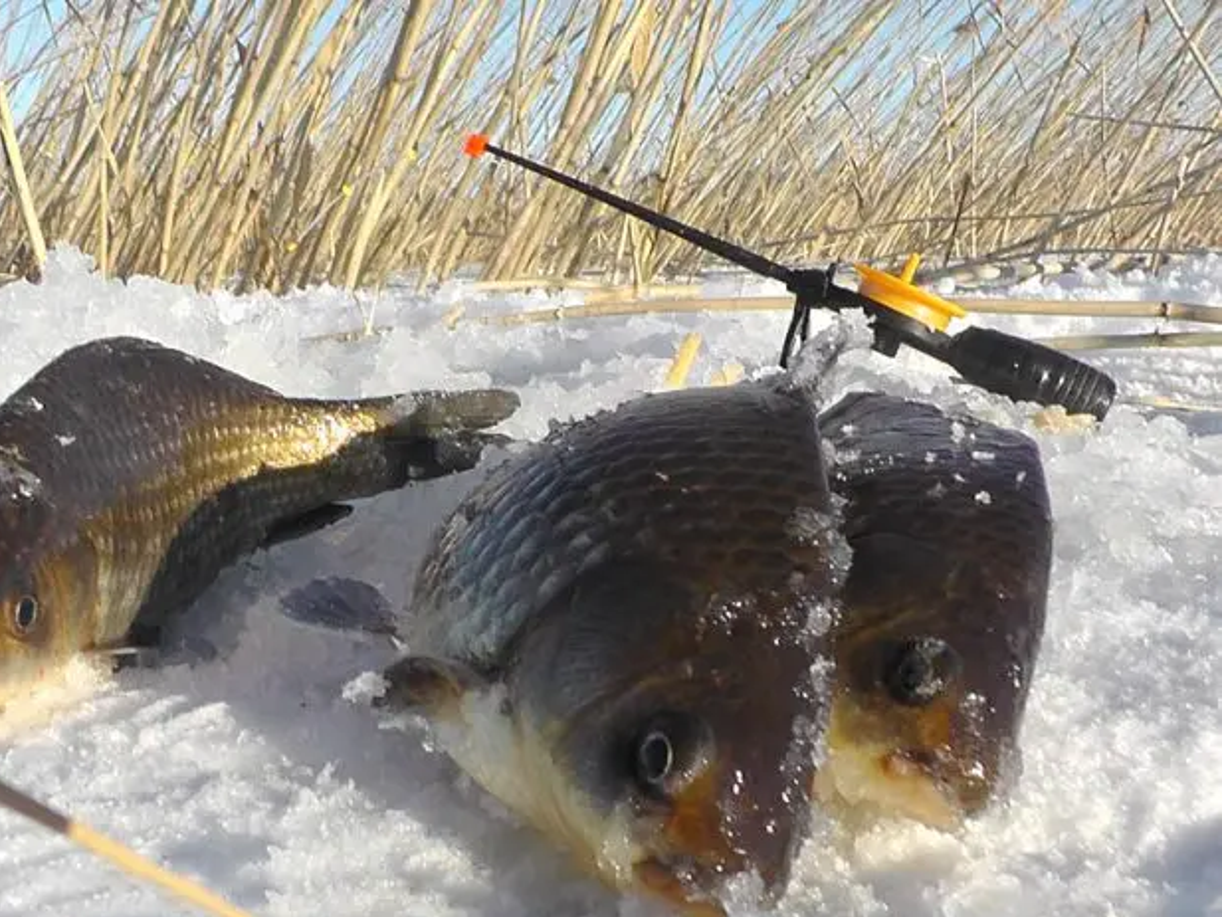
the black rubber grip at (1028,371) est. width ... 1.9cm
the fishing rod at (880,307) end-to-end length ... 24.1cm
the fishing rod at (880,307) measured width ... 3.3cm
